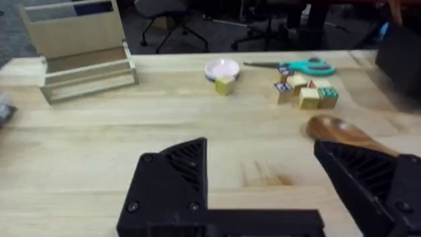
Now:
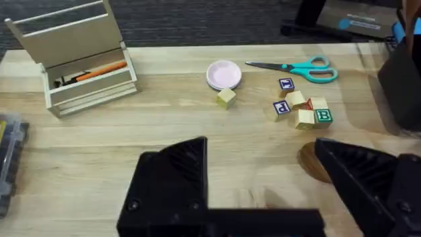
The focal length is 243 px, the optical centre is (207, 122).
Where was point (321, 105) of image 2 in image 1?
[325, 85]
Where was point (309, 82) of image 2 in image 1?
[309, 75]
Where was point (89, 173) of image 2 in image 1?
[71, 148]
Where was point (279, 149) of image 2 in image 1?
[285, 126]
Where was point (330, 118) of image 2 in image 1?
[336, 94]
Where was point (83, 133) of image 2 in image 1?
[73, 115]
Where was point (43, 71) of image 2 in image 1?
[43, 62]
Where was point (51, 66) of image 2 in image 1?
[53, 58]
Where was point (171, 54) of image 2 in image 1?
[171, 58]
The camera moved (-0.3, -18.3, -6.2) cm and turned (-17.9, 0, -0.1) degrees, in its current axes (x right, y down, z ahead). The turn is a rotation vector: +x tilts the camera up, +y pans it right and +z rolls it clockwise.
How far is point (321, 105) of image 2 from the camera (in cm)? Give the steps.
In image 1: (325, 85)
Lens distortion: small
Corrected for the turn = (325, 85) rotated by (17.9, 0, 0.1) degrees = (338, 1)
Parallax in y = 1 − 105 = -104 px
Pixels from centre = 1 − 122 = -121 px
Depth = (focal length × move down − pixels from centre × move ahead) / parallax = (243 × (-18.3) − (-121) × (-6.2)) / (-104) = (-4446.9 − 750.2) / (-104) = -5197.1 / (-104) = 50.0 cm
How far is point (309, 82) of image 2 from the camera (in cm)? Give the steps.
In image 1: (309, 75)
Lens distortion: small
Corrected for the turn = (309, 75) rotated by (17.9, 0, 0.1) degrees = (321, -12)
Parallax in y = -12 − 82 = -94 px
Pixels from centre = -12 − 122 = -134 px
Depth = (focal length × move down − pixels from centre × move ahead) / parallax = (243 × (-18.3) − (-134) × (-6.2)) / (-94) = (-4446.9 − 830.8) / (-94) = -5277.7 / (-94) = 56.1 cm
